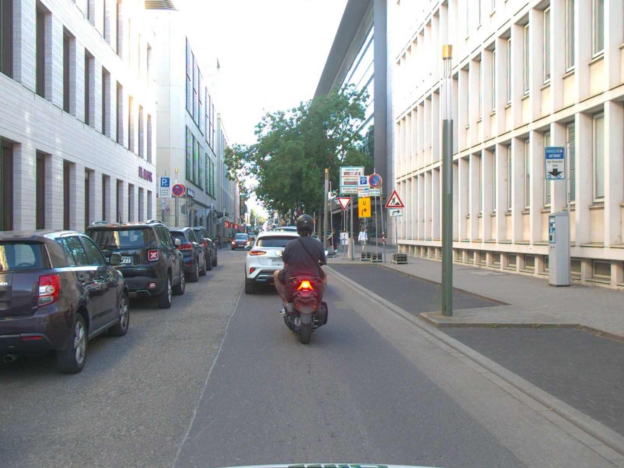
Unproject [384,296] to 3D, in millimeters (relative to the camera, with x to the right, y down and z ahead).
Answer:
(1722, 1421, 15037)

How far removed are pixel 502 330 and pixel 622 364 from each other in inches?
102

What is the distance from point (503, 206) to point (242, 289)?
8.83m

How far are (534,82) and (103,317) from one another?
45.8 ft

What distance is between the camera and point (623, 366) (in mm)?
7055

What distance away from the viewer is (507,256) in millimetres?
20032

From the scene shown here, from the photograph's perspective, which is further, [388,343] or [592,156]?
[592,156]

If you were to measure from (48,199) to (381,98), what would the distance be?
135 feet

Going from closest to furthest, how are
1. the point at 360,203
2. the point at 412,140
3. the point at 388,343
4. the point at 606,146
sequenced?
the point at 388,343, the point at 606,146, the point at 360,203, the point at 412,140

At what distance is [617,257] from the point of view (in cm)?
1335

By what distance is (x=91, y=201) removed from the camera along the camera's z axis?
23.7 meters

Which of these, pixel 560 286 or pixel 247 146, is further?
pixel 247 146

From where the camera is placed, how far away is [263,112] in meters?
54.7

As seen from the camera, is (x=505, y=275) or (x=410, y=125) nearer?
(x=505, y=275)

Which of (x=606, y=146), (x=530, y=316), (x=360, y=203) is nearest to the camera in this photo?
(x=530, y=316)

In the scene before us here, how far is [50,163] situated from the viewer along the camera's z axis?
744 inches

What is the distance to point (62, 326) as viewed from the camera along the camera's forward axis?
6432 millimetres

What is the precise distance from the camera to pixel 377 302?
14.0 metres

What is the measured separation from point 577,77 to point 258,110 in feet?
136

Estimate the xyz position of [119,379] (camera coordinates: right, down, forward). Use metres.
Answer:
(-2.05, 1.47, 6.67)

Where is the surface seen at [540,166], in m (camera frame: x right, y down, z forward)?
(6.24, -1.75, 17.25)

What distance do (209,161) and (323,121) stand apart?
24.9 metres

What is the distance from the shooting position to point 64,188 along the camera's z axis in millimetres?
21003
